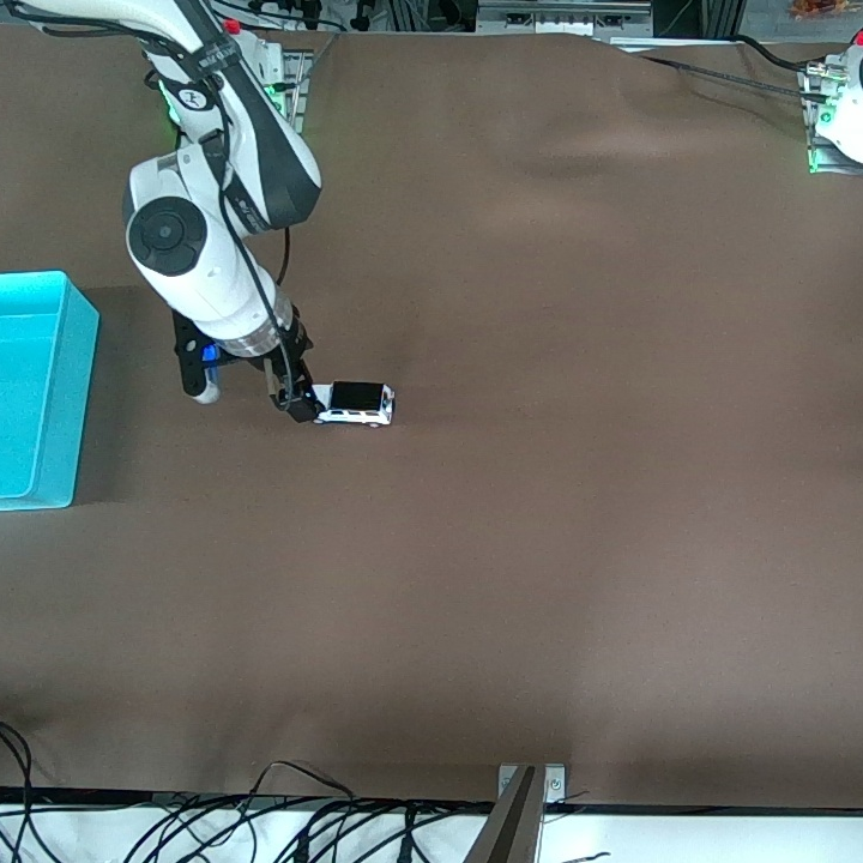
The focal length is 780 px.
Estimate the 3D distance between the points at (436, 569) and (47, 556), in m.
0.524
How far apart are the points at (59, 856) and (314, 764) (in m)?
0.312
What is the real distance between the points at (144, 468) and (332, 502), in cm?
27.1
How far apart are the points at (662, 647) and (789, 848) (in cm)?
27.4
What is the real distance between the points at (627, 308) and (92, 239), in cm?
82.9
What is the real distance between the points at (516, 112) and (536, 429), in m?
0.541
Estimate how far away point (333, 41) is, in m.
1.320
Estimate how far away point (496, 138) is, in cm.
124.7
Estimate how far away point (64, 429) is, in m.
1.073
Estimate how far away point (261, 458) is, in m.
1.091
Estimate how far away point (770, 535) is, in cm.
106.0
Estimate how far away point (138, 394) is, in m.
1.128
